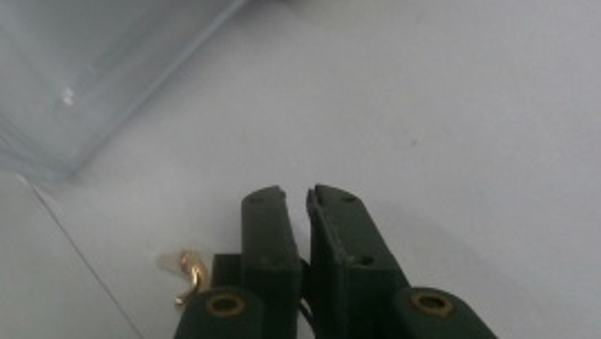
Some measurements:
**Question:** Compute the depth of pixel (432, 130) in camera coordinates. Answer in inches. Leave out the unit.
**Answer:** 5.4

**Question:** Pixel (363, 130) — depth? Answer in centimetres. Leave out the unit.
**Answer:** 13.5

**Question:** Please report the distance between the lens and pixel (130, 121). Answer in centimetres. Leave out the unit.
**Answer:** 13.4

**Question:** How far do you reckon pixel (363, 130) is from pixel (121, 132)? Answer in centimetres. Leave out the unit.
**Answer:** 6.7

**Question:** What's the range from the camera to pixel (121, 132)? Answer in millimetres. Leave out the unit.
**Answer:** 132

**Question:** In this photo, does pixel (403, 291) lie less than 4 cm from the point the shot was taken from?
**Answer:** no

